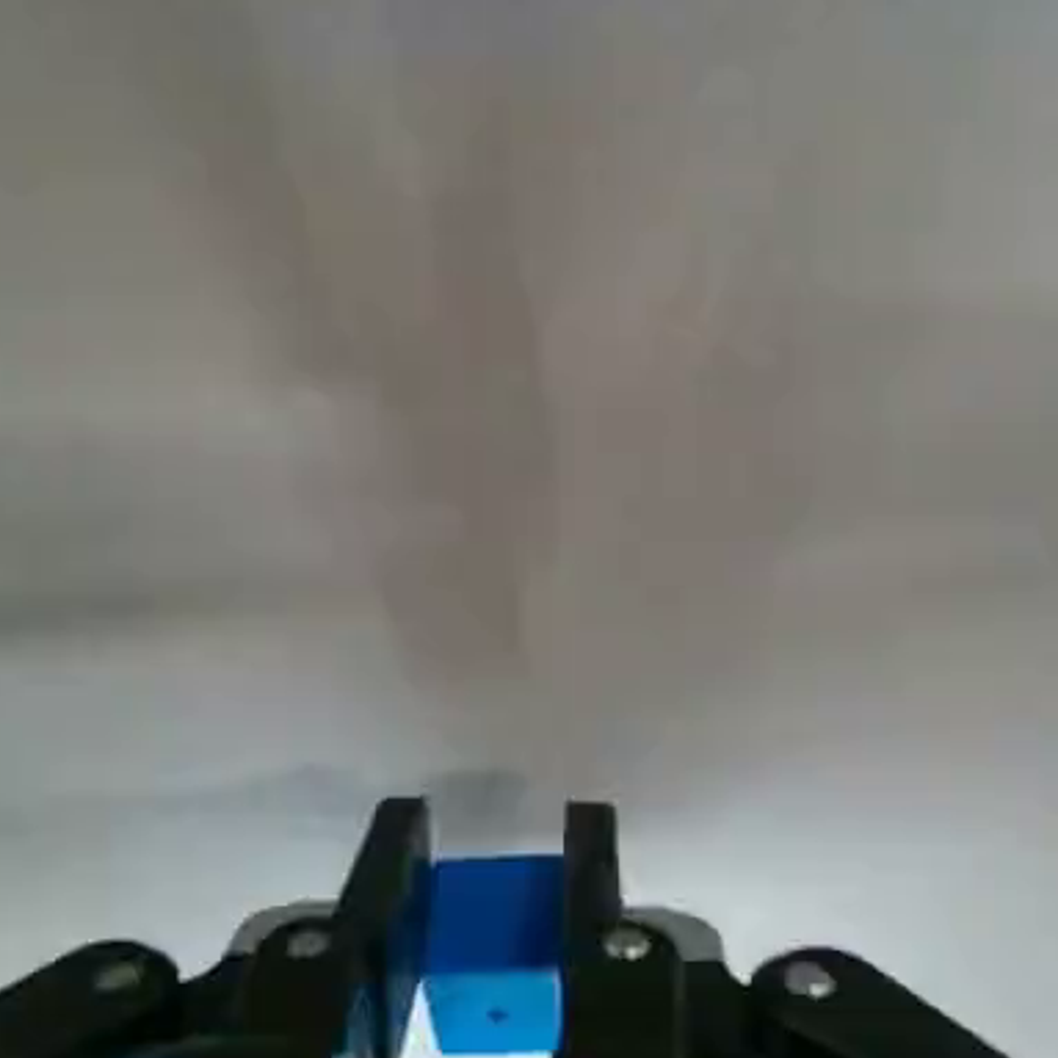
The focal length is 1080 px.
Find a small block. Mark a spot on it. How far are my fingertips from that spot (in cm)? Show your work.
Where the fingertips would meet: at (500, 860), depth: about 15.6 cm
Small block: at (493, 943), depth: about 14.2 cm
Ahead = object depth - fingertip depth = 14.2 - 15.6 = -1.4 cm
Right of the fingertips: about 0.0 cm
Down from the fingertips: about 0.6 cm
Distance = sqrt(ahead^2 + right^2 + down^2) = sqrt((-1.4)^2 + 0.0^2 + 0.6^2) = 1.5 cm
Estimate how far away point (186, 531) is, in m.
0.155
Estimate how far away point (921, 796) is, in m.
0.174
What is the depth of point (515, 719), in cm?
16.8
